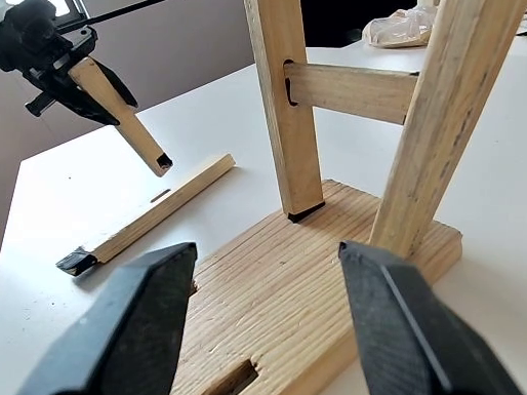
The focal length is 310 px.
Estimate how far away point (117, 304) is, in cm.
6.7
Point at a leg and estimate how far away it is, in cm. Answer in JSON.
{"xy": [484, 3], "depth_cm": 11.0}
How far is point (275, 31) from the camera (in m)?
0.19
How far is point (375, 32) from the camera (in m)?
0.66
